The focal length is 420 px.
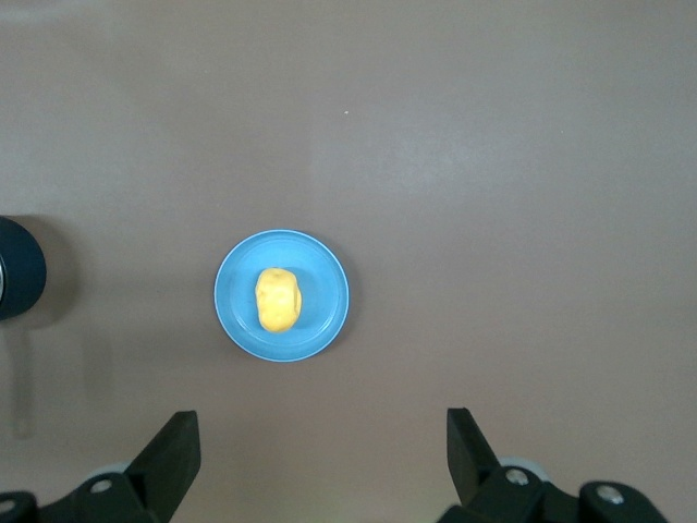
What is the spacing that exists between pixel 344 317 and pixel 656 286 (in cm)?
47.6

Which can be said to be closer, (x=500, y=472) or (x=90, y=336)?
(x=500, y=472)

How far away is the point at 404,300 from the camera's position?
2.109ft

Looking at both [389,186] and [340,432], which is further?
[340,432]

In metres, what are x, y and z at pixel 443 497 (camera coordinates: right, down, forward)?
(0.152, 0.386, 0.689)

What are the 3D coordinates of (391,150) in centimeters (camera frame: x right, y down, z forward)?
(5.8, -16.3, 61.2)

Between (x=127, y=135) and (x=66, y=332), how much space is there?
32.3cm

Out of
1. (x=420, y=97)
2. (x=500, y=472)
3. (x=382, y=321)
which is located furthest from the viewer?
(x=382, y=321)

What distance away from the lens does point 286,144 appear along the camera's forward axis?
24.11 inches

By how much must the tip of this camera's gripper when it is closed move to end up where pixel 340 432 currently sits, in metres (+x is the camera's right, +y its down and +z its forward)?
(-0.007, 0.211, 0.511)

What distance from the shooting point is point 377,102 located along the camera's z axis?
603mm

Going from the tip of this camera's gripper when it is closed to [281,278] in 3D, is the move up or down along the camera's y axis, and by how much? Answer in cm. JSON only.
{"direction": "up", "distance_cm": 3.8}

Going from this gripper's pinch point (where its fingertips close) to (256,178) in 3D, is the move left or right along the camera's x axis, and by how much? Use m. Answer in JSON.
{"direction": "left", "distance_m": 0.129}

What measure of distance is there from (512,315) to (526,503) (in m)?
0.588

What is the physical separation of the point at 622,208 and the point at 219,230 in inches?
23.63

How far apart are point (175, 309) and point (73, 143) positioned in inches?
11.31

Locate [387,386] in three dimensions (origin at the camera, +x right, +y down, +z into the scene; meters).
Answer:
(0.056, 0.193, 0.663)

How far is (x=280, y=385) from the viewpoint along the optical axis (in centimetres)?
66.5

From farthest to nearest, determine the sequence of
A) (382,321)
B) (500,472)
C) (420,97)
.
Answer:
1. (382,321)
2. (420,97)
3. (500,472)

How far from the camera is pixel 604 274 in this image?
2.076ft

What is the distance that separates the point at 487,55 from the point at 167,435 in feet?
2.068

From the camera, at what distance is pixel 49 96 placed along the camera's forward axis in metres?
0.607

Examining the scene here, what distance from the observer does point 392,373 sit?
65.9 cm

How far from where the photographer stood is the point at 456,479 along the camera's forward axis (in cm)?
13.2

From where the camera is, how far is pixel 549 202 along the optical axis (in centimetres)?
61.9

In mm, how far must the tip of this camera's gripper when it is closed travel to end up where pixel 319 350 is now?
474
